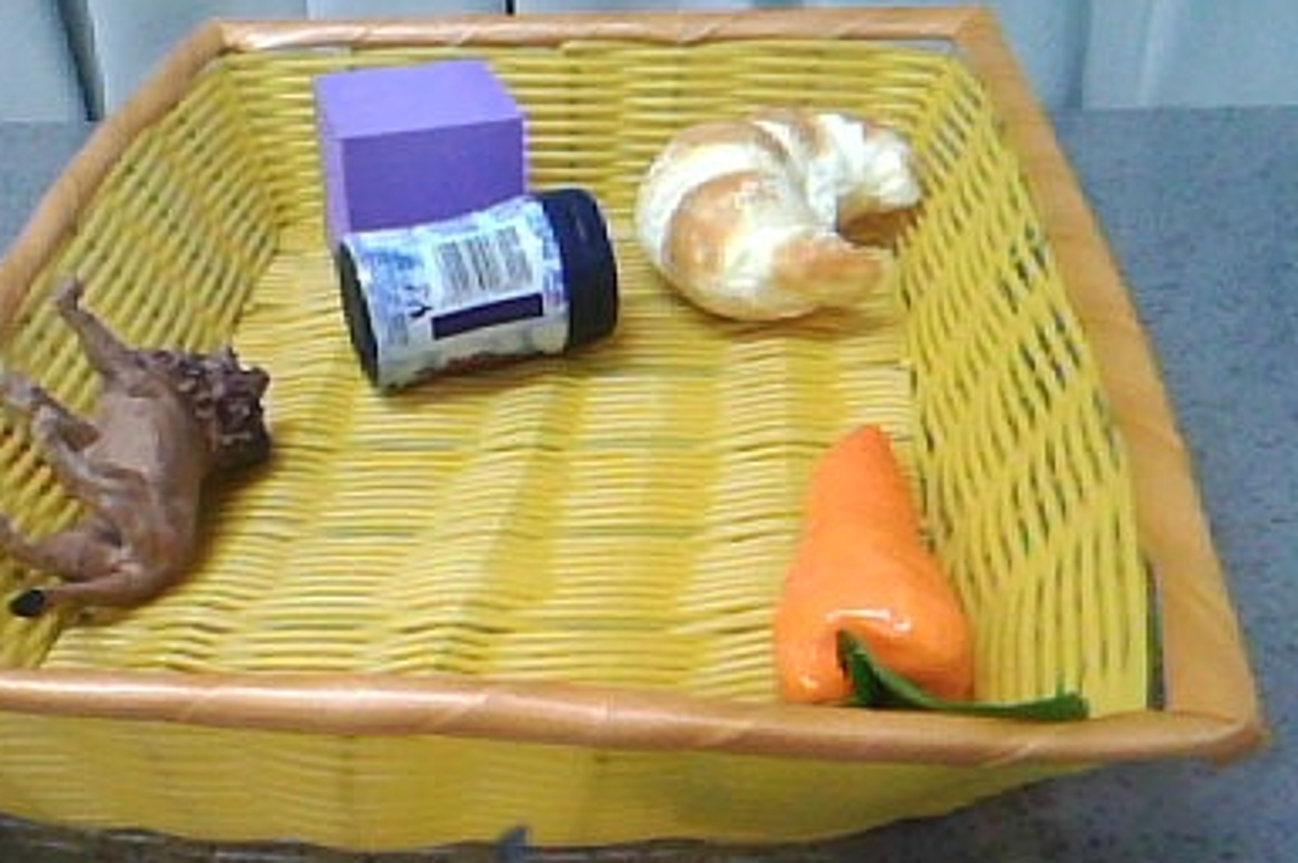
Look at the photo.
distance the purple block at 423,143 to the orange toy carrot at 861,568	22.9 cm
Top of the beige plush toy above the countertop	6.4 cm
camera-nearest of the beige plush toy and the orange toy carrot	The orange toy carrot
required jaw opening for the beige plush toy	7.5 cm
